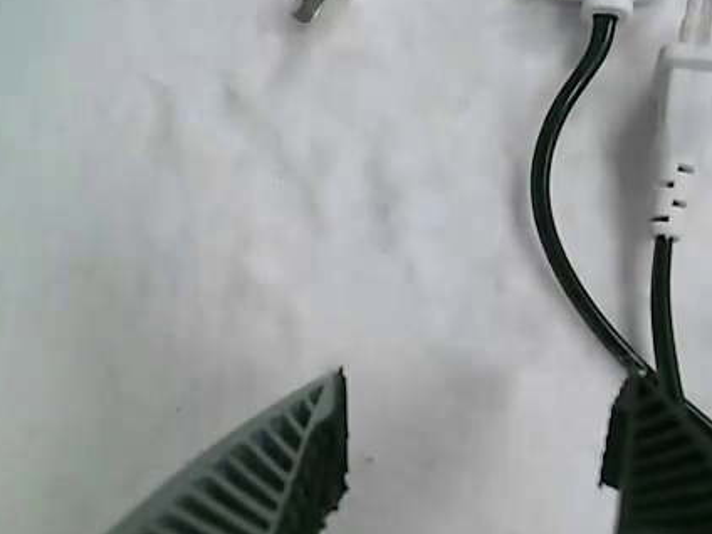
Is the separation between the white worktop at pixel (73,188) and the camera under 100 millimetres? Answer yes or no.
No.
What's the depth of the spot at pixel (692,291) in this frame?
14.2 centimetres, roughly.
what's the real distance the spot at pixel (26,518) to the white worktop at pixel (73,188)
Around 7.5 centimetres, point to point.
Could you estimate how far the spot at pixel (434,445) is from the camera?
Its depth is about 15.0 centimetres.
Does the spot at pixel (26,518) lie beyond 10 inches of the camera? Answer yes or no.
No.
